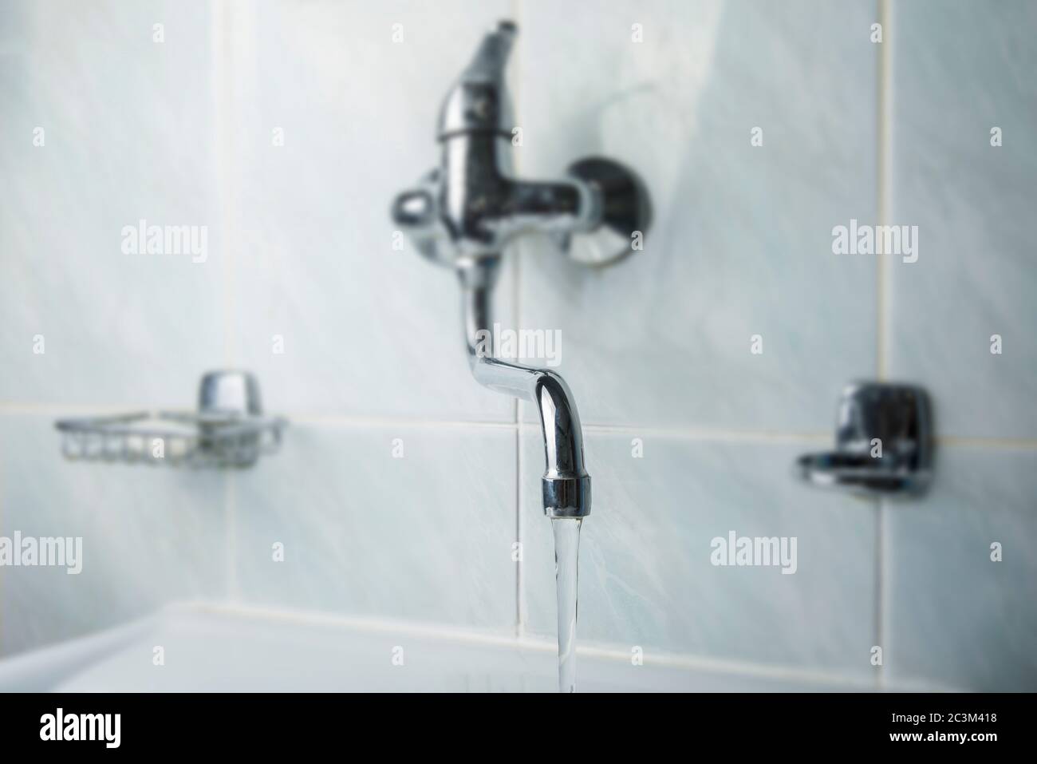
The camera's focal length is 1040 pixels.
In this picture, how far from the camera is the light blue tile at column 677, row 549 in inches? Roughly is fine. Answer in JSON.
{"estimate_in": 20}
Tell me the distance between the camera and the chrome faucet at column 504, row 213. Use inches. Roughly is fine. Answer in JSON.
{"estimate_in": 21}
Looking at this photo, what's the depth of the wire soap dish at column 180, row 429 in inches? Roughly is fine. Answer in JSON.
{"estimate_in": 26}
Need to know the nearer one: the surface at column 949, row 618 or the surface at column 314, row 67. Answer in JSON.
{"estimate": "surface at column 949, row 618"}
What is the distance between the camera and the surface at column 925, row 350 in inches? Roughly is fine. Answer in JSON.
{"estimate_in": 21}
Along the viewing direction, how far away is the surface at column 810, row 409 in inches? Roughly is fine. Answer in JSON.
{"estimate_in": 21}
Please determine how far apart the surface at column 810, row 409 and the light blue tile at column 677, row 549 are. Use inches. Roughly is fine. Answer in JSON.
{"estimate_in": 4}
